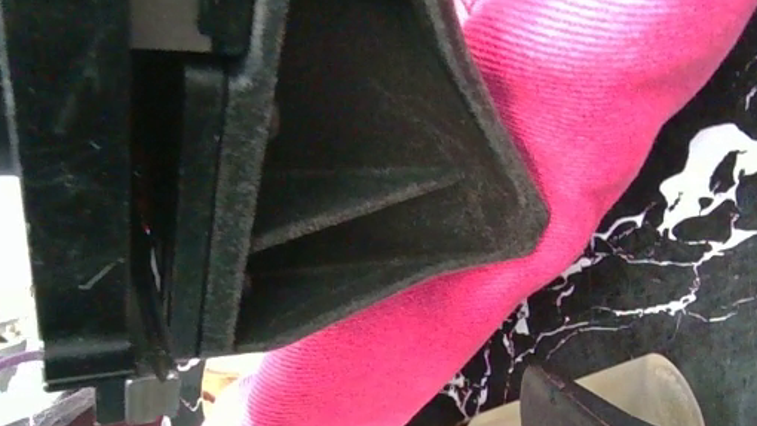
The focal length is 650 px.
[request] How far ahead, along the approach direction, is the pink cloth at (603, 21) from the gripper fingers?
[reply] 1.6 cm
[request] Left of the end effector or right of it, where's the pink cloth at (603, 21)?
[reply] right
